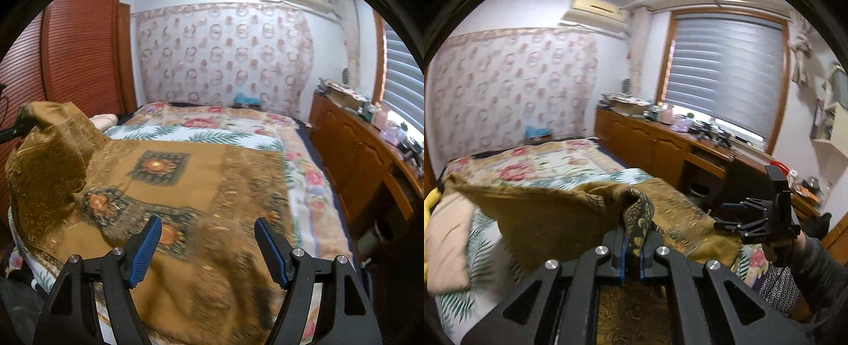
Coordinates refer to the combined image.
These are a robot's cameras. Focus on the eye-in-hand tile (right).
Input: please estimate depth for the wooden cabinet at pixel x=657, y=151
I need it in centimeters. No need to be exact. Format: JSON
Output: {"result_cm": 158}
Input: Quick sanity check: the surface at x=662, y=91 more than 230 cm out from the camera? Format: JSON
Output: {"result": false}
Input: the surface at x=596, y=143 or the cloth at pixel x=551, y=209 nearer to camera
Format: JSON
Output: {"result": "cloth at pixel x=551, y=209"}
Input: Please report how much more distance separates the camera from the scarf at pixel x=638, y=215 than from the surface at x=709, y=298. I need it in centimeters. No need to be exact. Format: JSON
Output: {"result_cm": 5}
Input: Estimate the distance from the camera to the surface at x=568, y=118. I need it in centimeters. No need to be exact. Format: JSON
Output: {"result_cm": 193}
Input: The surface at x=607, y=153 is less than 200 cm from camera, true? Format: JSON
Output: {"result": true}
Input: Are the camera and the surface at x=690, y=183 less than 90 cm apart? Format: JSON
Output: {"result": false}
Input: I'd like the distance from the camera to the surface at x=671, y=190. I need it in centimeters. No need to be exact. Format: JSON
Output: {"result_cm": 45}
